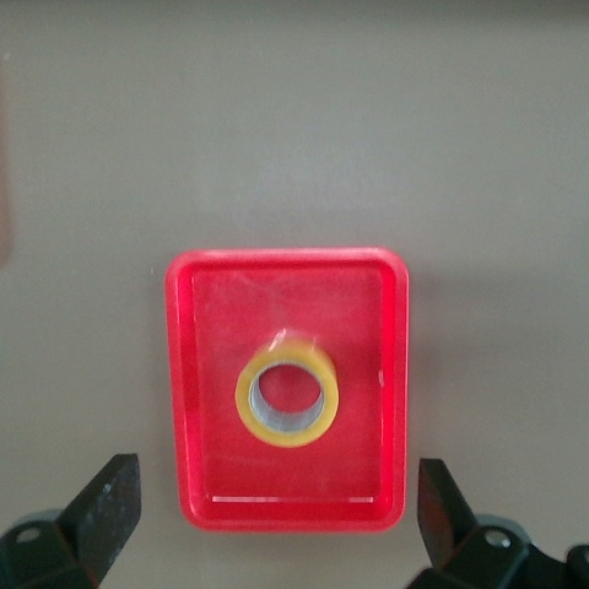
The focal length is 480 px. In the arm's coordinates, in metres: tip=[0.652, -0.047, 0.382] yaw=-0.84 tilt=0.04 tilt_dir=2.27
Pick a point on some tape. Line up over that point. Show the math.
Tape: pixel (287, 395)
Spot straight below the gripper: (316, 309)
Offset right in the picture ≈ -0.036 m
Offset up in the picture ≈ -0.103 m
Picture right, in the arm's axes = (cos(yaw), sin(yaw)) = (cos(-0.84), sin(-0.84)) = (0.667, -0.745)
Picture up, in the arm's axes = (-sin(yaw), cos(yaw)) = (0.745, 0.667)
Move = offset right × picture right + offset up × picture up = -0.036 × (0.667, -0.745) + (-0.103) × (0.745, 0.667) = (-0.101, -0.042) m
Target = tip + move = (0.652, -0.047) + (-0.101, -0.042) = (0.551, -0.089) m
Distance to move = √((-0.101)² + (-0.042)²) = 0.109 m
Lined up before moving (within 0.02 m)? 0.109 ≥ 0.02, so no
